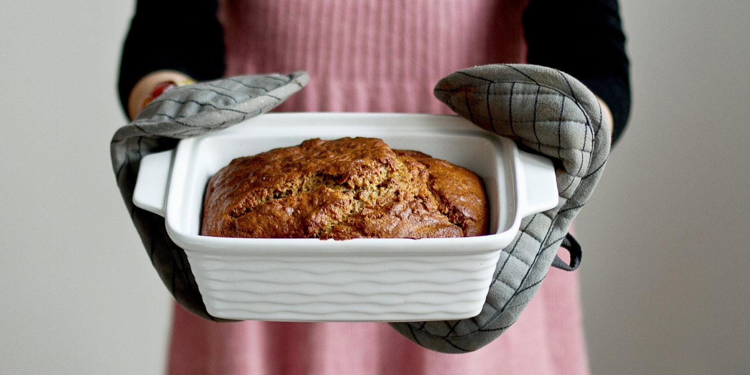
**Question:** the dish handle at (536, 183), width
Report lengths in millimetres. Roughly is fine.
**Answer:** 27

**Question:** What would the white ceramic baking dish at (352, 259) measure tip to tip (millimetres)? Roughly is fine.
**Answer:** 278

**Question:** What size is the baked loaf along its longest edge (millimetres)? Roughly is fine.
**Answer:** 196

